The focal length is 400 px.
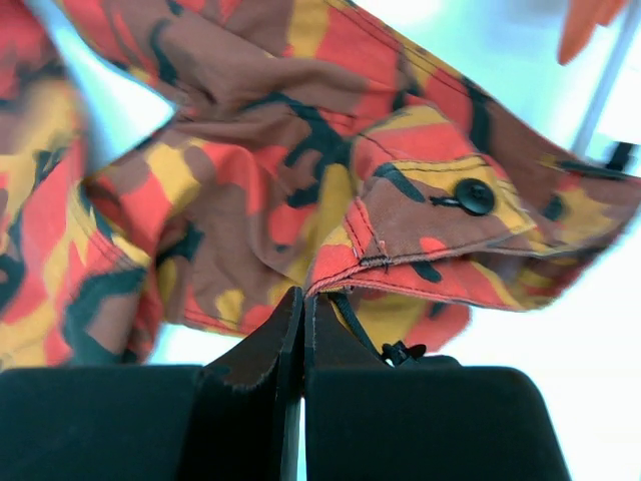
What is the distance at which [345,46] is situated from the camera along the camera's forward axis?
1.052 feet

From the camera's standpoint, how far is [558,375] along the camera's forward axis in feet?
0.988

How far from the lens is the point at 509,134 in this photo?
30.5 cm

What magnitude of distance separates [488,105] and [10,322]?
1.336 feet

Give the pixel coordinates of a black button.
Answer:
(474, 195)

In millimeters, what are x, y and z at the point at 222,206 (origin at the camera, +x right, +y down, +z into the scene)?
(-79, -29, 315)

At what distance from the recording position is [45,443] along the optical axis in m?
0.030

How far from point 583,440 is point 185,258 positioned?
336 mm

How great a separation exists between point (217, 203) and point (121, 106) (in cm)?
12.5

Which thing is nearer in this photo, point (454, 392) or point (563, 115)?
point (454, 392)

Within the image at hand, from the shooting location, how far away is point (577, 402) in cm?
29.8

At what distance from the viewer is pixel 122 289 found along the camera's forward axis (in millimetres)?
277

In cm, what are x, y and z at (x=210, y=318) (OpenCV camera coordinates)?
(-8.7, 5.8, 30.8)

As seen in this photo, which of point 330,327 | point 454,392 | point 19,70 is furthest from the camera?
point 19,70

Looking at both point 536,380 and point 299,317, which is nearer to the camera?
point 299,317

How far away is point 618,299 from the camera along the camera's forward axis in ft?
0.981

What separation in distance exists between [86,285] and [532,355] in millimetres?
337

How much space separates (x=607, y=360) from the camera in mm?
298
